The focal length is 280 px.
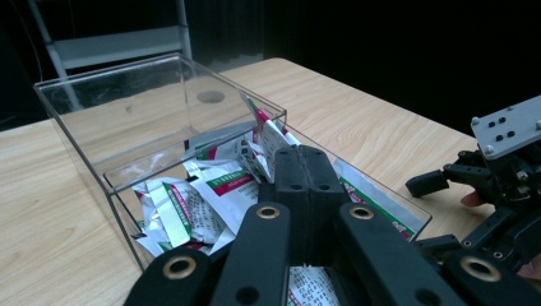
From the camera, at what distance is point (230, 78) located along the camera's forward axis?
567 millimetres

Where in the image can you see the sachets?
(220,191)

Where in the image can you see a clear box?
[82, 115]

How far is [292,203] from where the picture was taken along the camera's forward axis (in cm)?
8.2

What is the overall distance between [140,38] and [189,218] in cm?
175.0

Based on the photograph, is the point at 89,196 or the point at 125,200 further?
the point at 89,196

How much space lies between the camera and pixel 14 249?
0.249 meters

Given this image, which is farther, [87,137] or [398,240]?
[87,137]

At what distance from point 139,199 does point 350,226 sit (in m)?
0.170

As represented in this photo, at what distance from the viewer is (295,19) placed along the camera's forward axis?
1.331 meters

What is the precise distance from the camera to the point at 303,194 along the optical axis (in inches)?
3.20

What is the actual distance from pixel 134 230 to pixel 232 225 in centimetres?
5.9

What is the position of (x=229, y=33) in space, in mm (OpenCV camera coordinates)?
(-327, -941, 2173)

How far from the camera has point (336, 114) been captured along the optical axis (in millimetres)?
474

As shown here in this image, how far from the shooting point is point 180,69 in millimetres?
354

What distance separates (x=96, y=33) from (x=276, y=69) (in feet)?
5.079

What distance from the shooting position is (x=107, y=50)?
4.982 ft

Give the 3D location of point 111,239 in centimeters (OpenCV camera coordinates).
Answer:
(-15.2, 8.2, 26.2)
